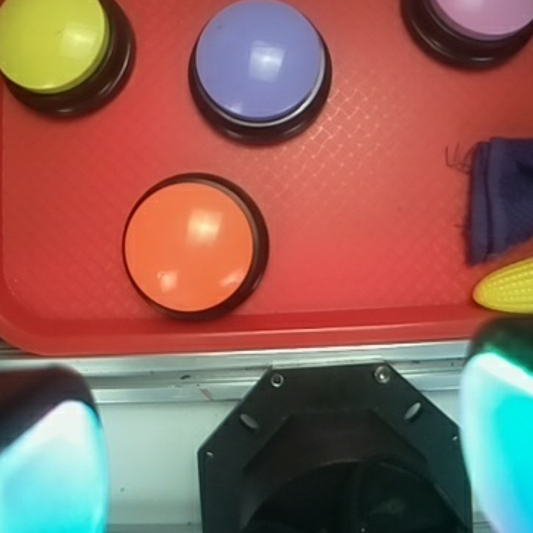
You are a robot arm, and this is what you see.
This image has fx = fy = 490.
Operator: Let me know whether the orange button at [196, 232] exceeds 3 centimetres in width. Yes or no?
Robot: Yes.
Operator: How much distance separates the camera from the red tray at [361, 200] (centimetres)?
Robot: Close to 29.7 centimetres.
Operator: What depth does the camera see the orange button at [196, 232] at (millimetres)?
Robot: Maybe 261 millimetres.
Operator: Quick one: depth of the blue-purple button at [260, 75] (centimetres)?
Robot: Around 26.6 centimetres.
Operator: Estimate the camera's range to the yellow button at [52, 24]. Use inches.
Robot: The camera is 10.5 inches from the yellow button at [52, 24].
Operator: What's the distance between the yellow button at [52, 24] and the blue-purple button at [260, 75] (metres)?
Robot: That's roughly 0.123 metres.
